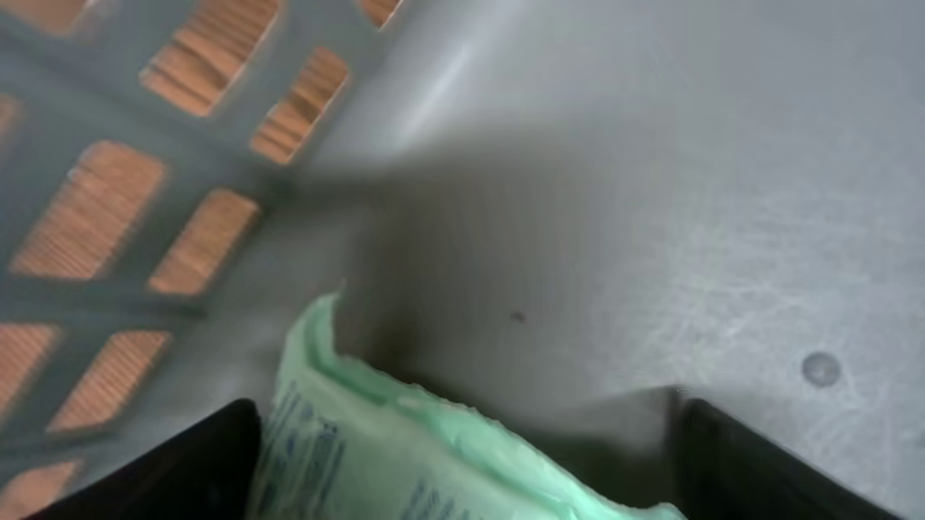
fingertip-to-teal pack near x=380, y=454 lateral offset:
0.5 inches to the left.
